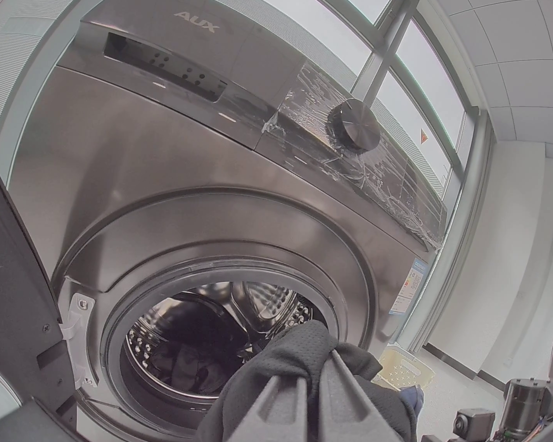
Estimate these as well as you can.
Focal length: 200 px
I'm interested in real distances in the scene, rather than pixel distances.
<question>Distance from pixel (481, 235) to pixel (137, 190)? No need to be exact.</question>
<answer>271cm</answer>
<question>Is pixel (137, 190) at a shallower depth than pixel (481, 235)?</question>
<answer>Yes</answer>
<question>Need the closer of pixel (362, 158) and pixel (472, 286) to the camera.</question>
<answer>Pixel (362, 158)</answer>
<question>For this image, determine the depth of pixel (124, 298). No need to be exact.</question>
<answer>16cm</answer>
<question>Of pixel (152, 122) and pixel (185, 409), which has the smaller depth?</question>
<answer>Pixel (152, 122)</answer>
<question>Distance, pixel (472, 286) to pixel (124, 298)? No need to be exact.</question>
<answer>259cm</answer>
